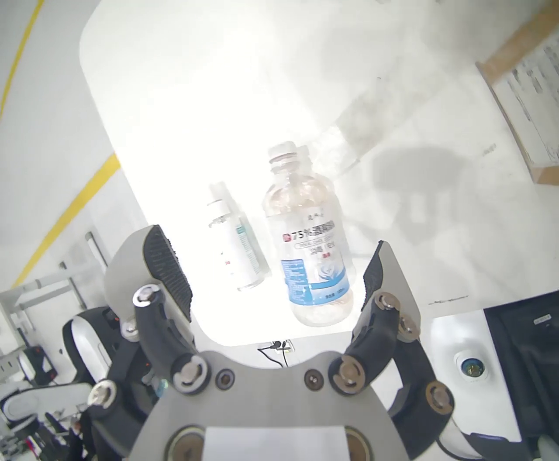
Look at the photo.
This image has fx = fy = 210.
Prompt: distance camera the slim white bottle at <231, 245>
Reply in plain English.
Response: 10in.

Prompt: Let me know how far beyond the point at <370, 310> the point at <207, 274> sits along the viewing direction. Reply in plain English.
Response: Looks like 9in.

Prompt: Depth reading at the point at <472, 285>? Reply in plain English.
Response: Its depth is about 8in.

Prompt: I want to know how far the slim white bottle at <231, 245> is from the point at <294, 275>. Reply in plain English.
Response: About 4in.

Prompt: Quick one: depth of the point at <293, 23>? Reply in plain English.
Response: About 8in from the camera.

